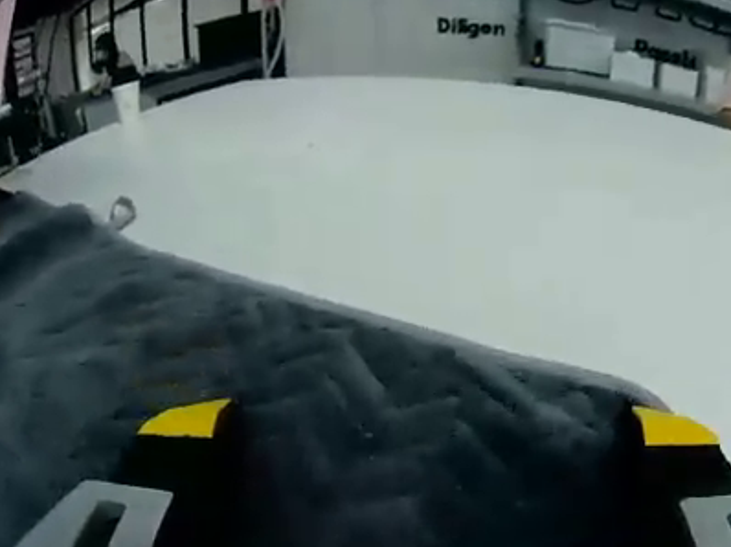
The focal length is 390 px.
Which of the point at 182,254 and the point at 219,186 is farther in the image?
the point at 219,186

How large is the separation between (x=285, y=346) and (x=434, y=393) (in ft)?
0.203

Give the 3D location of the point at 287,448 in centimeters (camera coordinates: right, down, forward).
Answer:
(-2.6, 5.6, 11.3)

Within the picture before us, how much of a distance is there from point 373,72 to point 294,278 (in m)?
2.671

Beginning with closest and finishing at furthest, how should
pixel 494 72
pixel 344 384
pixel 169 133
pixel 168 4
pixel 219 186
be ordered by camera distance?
pixel 344 384 → pixel 219 186 → pixel 169 133 → pixel 494 72 → pixel 168 4

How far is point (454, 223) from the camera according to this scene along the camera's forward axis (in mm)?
232

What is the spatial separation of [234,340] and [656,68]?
2.285 metres

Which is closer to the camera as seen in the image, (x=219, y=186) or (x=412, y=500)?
(x=412, y=500)

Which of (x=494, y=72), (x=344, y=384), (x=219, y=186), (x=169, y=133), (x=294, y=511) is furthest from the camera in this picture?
(x=494, y=72)

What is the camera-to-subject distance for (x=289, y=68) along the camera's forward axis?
8.635ft

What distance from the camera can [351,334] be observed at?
0.511 ft

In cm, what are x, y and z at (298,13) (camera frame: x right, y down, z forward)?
(-56.0, -187.7, 236.1)

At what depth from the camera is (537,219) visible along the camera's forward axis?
231 millimetres

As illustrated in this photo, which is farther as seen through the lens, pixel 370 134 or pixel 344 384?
pixel 370 134

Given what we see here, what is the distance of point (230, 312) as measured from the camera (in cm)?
17.2

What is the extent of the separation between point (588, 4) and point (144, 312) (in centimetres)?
262.4

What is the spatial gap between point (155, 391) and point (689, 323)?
23.8 cm

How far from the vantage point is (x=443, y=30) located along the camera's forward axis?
214.8 cm

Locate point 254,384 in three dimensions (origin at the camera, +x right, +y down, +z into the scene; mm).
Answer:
(-42, 42, 137)

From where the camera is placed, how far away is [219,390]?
0.135m

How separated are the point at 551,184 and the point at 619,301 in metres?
0.147

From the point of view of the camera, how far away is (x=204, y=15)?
338.1 centimetres

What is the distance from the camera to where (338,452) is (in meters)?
0.112
